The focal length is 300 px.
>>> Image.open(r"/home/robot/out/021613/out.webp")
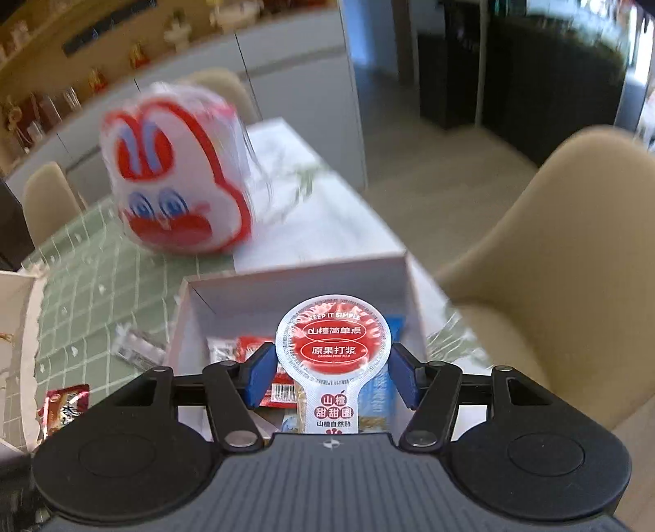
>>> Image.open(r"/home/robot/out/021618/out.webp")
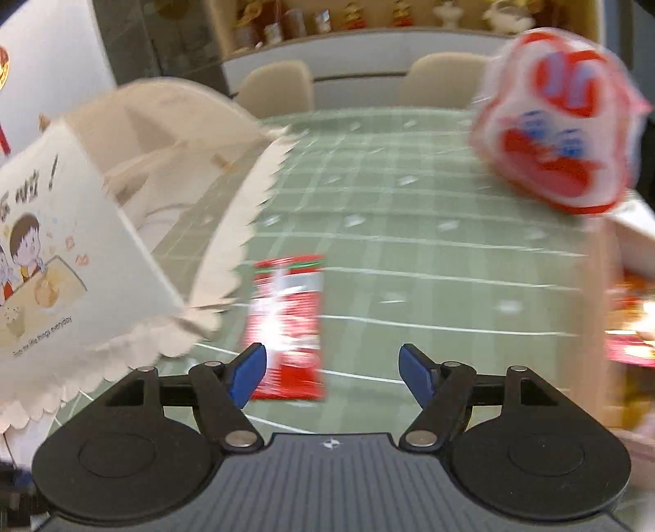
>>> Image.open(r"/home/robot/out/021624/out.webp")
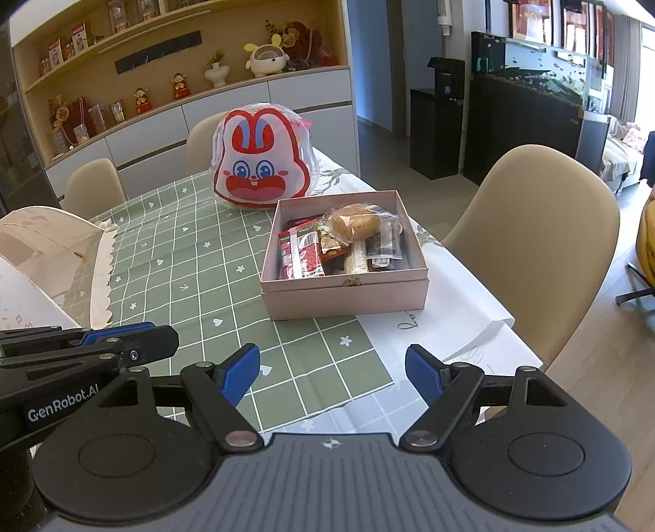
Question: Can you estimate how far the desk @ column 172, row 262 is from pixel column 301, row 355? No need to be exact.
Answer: 326mm.

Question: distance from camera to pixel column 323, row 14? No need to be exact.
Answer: 1211mm.

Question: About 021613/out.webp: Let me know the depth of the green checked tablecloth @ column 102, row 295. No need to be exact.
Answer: 356mm.

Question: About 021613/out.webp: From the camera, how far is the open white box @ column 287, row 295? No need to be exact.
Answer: 257mm.

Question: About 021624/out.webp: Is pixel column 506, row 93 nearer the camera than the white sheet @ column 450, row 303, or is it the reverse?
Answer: The white sheet @ column 450, row 303.

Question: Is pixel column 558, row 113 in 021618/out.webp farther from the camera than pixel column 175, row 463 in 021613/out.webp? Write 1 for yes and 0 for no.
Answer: 1

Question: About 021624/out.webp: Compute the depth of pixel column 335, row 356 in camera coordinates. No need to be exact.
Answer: 346mm.

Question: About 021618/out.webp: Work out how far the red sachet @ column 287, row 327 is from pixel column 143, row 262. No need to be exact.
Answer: 151mm.

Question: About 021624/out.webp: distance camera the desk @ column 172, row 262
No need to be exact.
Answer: 511mm.

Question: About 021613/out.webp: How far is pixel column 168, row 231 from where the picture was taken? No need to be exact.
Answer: 319mm.

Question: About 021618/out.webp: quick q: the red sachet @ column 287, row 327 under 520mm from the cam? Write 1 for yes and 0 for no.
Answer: 1

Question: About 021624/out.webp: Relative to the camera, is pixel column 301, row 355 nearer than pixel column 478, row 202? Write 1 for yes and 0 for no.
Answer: 1

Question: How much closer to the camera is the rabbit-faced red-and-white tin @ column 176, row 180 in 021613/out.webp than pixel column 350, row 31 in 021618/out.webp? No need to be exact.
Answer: 677mm.

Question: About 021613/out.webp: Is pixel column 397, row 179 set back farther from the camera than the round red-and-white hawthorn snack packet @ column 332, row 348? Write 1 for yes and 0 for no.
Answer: 1

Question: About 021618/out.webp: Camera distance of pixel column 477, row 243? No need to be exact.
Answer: 280mm.

